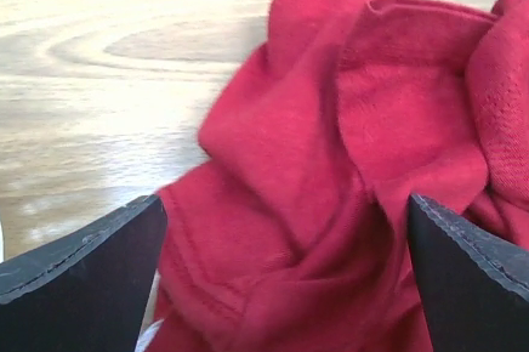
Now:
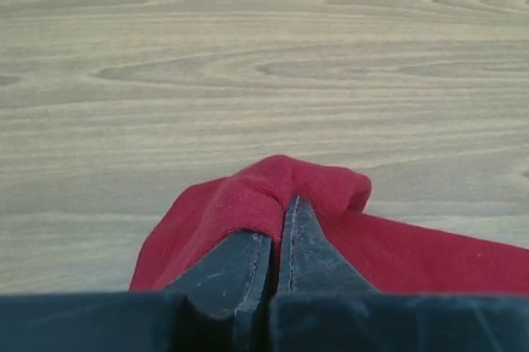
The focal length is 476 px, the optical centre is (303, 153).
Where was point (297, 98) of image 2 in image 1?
out of view
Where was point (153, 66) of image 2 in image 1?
out of view
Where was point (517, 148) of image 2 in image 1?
out of view
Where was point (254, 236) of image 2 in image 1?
on the gripper
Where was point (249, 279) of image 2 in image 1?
on the gripper
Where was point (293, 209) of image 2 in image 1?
on the gripper
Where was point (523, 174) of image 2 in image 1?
out of view
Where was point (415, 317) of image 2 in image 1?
on the gripper
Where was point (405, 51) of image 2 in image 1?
out of view
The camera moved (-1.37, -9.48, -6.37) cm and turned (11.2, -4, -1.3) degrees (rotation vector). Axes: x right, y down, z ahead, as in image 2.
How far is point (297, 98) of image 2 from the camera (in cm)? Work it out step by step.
In image 1: out of view, so can't triangulate
Estimated depth ≈ 36.0 cm
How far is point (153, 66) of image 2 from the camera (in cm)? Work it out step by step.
In image 1: out of view, so can't triangulate
Estimated depth ≈ 35.8 cm
